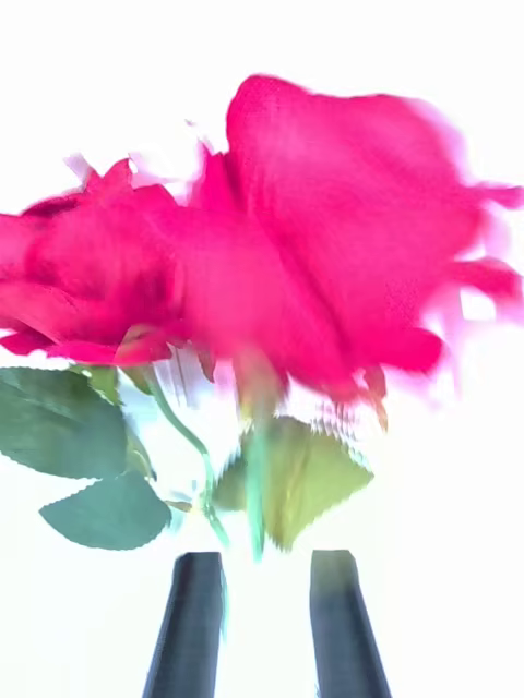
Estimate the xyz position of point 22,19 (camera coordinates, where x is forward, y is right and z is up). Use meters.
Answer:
(0.193, -0.106, 0.151)

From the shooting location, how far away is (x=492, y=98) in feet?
0.67

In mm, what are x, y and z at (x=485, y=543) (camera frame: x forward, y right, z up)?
(218, 117, -99)

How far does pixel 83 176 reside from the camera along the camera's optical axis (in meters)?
0.20

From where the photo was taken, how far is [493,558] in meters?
0.22

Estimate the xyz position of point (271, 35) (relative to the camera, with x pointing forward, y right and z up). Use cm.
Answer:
(19.7, 0.7, 14.7)

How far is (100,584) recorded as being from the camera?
0.21 metres

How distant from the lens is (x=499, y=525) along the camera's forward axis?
0.22 meters

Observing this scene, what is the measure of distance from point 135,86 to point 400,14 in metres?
0.13

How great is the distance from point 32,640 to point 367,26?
0.34 m

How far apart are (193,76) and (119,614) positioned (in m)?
0.27

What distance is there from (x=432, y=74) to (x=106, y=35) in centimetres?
15.4

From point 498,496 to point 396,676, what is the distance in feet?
0.36

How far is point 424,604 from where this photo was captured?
223 millimetres

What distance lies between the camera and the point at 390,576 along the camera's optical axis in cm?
22.1

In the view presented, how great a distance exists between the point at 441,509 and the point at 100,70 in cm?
27.0

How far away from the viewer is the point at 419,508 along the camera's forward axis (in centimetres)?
21.6

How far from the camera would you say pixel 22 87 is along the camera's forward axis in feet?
0.64
